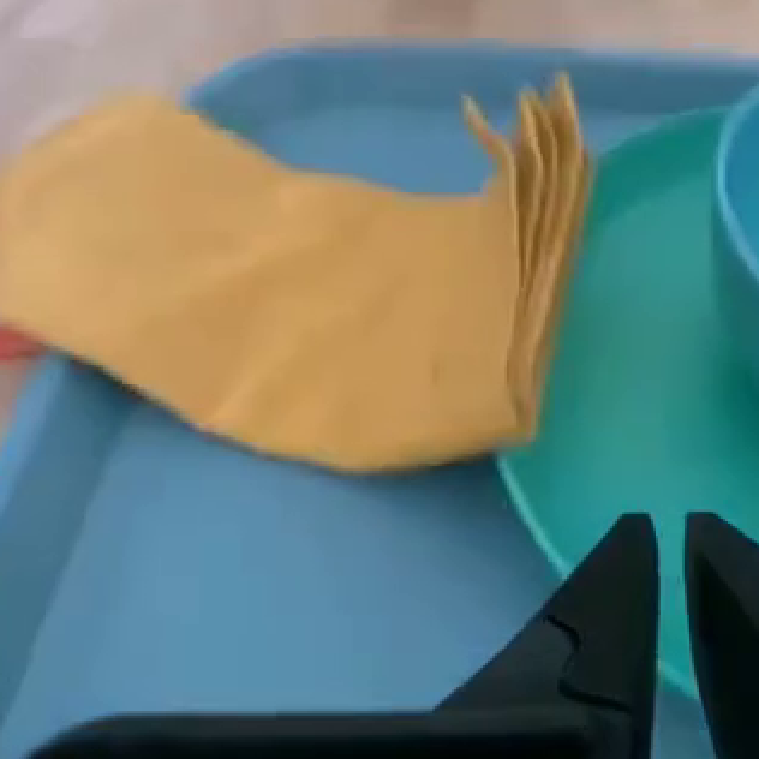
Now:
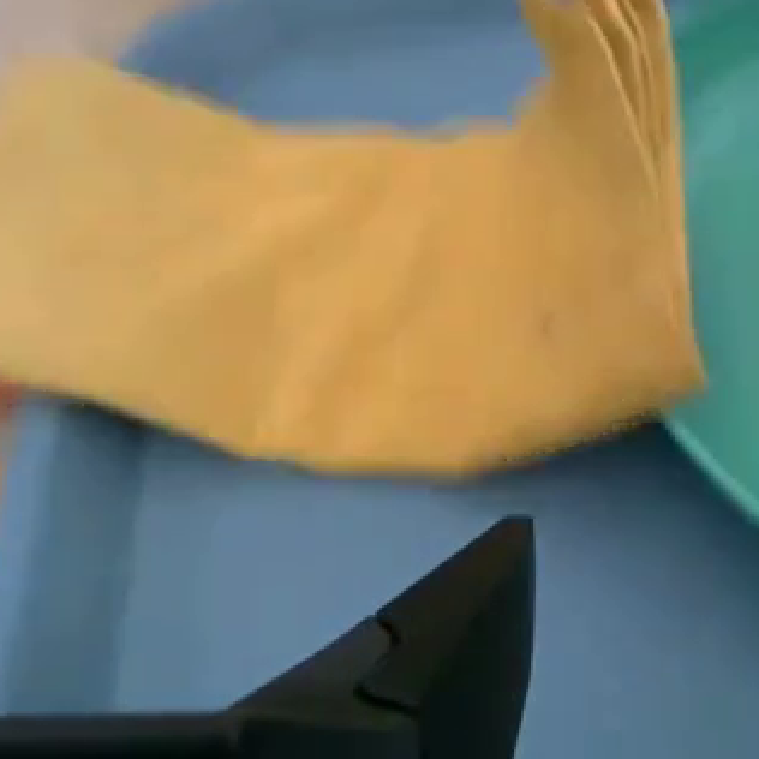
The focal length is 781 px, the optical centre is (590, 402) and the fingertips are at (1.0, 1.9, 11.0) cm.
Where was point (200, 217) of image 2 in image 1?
[217, 232]
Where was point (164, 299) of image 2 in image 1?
[173, 294]
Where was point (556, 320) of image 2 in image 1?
[443, 369]
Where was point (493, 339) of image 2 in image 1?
[405, 371]
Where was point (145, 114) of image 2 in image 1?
[190, 145]
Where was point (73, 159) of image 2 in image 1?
[126, 175]
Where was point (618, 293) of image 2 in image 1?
[479, 357]
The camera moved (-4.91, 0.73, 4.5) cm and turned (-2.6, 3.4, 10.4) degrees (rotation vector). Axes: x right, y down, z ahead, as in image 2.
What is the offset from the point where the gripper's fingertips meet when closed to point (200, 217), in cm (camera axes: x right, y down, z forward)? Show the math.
Match in image 1: (217, 232)
Lens distortion: small
Corrected for the turn = (217, 232) rotated by (2.6, -3.4, -10.4) degrees = (126, 266)
Shift in x = 126 - 200 = -74 px
Pixels from centre = 126 - 590 = -464 px
Depth = (focal length × move right - pixels from centre × move ahead) / shift = (781 × (-4.91) - (-464) × 4.5) / (-74) = (-3834.71 - (-2088)) / (-74) = -1746.71 / (-74) = 23.6 cm
Right of the camera = (x - centre x) × depth / focal length = (200 - 590) × 23.6 / 781 = -11.8 cm
Down from the camera = (y - centre y) × depth / focal length = (217 - 402) × 23.6 / 781 = -5.6 cm
From the fingertips = (right, down, depth) - fingertips = (-11.8, -5.6, 23.6) - (1.0, 1.9, 11.0) = (-12.8, -7.5, 12.6) cm
Between the fingers? no
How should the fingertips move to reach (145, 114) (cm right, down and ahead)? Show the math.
Match in image 1: (190, 145)
Lens distortion: small
Corrected for the turn = (190, 145) rotated by (2.6, -3.4, -10.4) degrees = (78, 181)
Shift in x = 78 - 145 = -67 px
Pixels from centre = 78 - 590 = -512 px
Depth = (focal length × move right - pixels from centre × move ahead) / shift = (781 × (-4.91) - (-512) × 4.5) / (-67) = (-3834.71 - (-2304)) / (-67) = -1530.71 / (-67) = 22.8 cm
Right of the camera ≈ -13.2 cm
Down from the camera ≈ -8.5 cm
From the fingertips = (right, down, depth) - fingertips = (-13.2, -8.5, 22.8) - (1.0, 1.9, 11.0) = (-14.2, -10.4, 11.8) cm
Between the fingers? no
